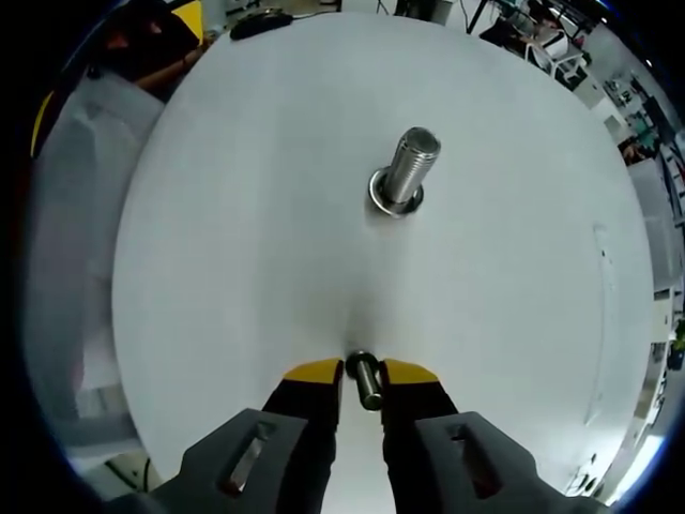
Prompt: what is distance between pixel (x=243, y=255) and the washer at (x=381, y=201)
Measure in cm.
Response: Approx. 9.6 cm

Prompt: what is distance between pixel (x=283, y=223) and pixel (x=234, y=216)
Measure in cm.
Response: Approx. 3.8 cm

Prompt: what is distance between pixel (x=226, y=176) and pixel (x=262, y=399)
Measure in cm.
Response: Approx. 16.6 cm

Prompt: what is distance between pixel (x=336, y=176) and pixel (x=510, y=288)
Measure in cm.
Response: Approx. 15.6 cm

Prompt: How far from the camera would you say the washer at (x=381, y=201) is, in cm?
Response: Approx. 13.6 cm

